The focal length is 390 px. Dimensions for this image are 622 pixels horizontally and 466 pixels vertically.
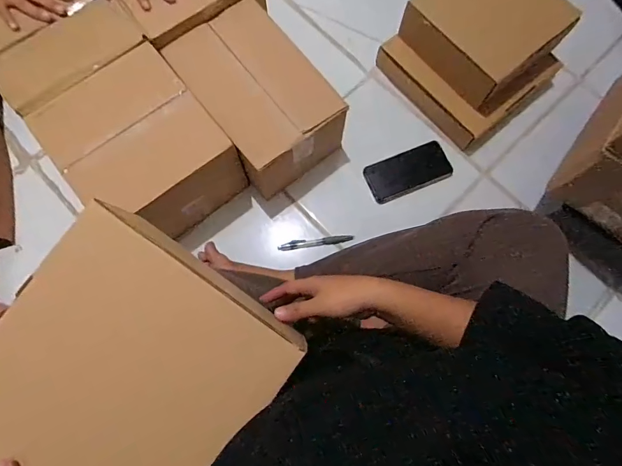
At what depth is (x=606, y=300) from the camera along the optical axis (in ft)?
2.349

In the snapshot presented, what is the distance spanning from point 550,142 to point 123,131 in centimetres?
81.6

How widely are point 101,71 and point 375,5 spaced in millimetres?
708

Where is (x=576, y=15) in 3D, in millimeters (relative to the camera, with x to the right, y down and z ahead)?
(463, -379, 679)

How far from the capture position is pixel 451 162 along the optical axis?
0.755 m

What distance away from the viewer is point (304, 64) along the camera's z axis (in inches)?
25.18

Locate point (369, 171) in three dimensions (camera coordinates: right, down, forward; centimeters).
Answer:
(11.2, -11.7, 74.3)

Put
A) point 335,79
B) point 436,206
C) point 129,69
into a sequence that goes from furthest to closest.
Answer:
1. point 335,79
2. point 436,206
3. point 129,69

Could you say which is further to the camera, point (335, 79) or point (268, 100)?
point (335, 79)

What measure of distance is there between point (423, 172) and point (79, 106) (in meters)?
0.596

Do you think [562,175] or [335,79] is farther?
[335,79]

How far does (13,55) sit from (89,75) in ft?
0.456

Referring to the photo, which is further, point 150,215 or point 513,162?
point 513,162

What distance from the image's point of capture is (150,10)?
25.33 inches

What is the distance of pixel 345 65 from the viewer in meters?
0.819

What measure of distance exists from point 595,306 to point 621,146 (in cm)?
35.9

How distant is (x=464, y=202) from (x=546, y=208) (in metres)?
0.146

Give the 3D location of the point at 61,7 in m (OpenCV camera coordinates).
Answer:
(-0.397, -0.358, 0.630)

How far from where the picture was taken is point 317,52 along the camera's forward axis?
82.0 centimetres

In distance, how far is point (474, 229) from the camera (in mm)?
543

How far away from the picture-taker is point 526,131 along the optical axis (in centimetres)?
82.3

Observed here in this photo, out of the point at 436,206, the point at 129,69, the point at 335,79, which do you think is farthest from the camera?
the point at 335,79

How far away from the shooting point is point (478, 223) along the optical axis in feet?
1.772
